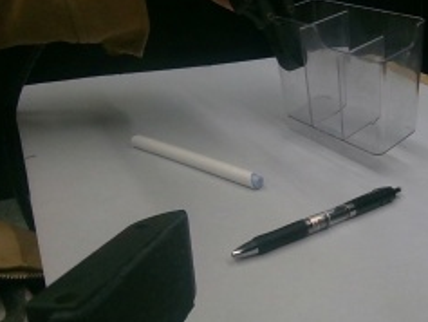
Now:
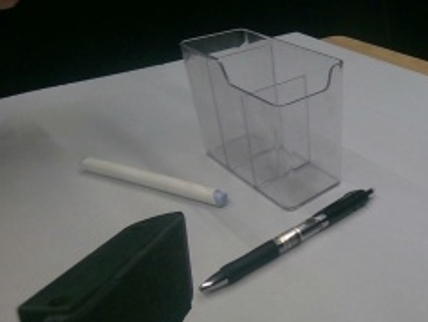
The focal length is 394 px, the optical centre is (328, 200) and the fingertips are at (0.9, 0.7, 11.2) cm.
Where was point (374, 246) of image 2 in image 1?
[398, 238]
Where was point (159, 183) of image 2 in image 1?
[201, 164]
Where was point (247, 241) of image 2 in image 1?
[278, 220]
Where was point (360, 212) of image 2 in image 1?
[386, 208]
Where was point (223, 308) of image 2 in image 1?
[250, 277]
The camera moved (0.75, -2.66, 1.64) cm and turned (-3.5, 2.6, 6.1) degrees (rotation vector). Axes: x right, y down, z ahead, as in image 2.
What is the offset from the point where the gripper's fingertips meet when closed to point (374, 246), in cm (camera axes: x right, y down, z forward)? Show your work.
Match in image 1: (398, 238)
Lens distortion: small
With the camera's turn undone = (398, 238) rotated by (3.5, -2.6, -6.1) degrees = (382, 207)
Parallax in y = 207 - 246 = -39 px
Pixels from centre = 207 - 200 = 7 px
Depth = (focal length * move down - pixels from centre * move ahead) / parallax = (394 * (-2.66) - 7 * 1.64) / (-39) = (-1048.04 - 11.48) / (-39) = -1059.52 / (-39) = 27.2 cm
Right of the camera = (x - centre x) * depth / focal length = (374 - 328) * 27.2 / 394 = 3.2 cm
Down from the camera = (y - centre y) * depth / focal length = (246 - 200) * 27.2 / 394 = 3.2 cm
Offset = (right, down, depth) - fingertips = (3.2, 3.2, 27.2) - (0.9, 0.7, 11.2) = (2.3, 2.5, 16.0) cm
Is that point where the fingertips would close? no
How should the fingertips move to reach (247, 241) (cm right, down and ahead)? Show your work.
Match in image 1: (278, 220)
Lens distortion: small
With the camera's turn undone = (278, 220) rotated by (3.5, -2.6, -6.1) degrees = (261, 202)
Parallax in y = 202 - 241 = -39 px
Pixels from centre = 202 - 200 = 2 px
Depth = (focal length * move down - pixels from centre * move ahead) / parallax = (394 * (-2.66) - 2 * 1.64) / (-39) = (-1048.04 - 3.28) / (-39) = -1051.32 / (-39) = 27.0 cm
Right of the camera = (x - centre x) * depth / focal length = (247 - 328) * 27.0 / 394 = -5.6 cm
Down from the camera = (y - centre y) * depth / focal length = (241 - 200) * 27.0 / 394 = 2.8 cm
Offset = (right, down, depth) - fingertips = (-5.6, 2.8, 27.0) - (0.9, 0.7, 11.2) = (-6.5, 2.1, 15.8) cm
Is that point where the fingertips would close? no
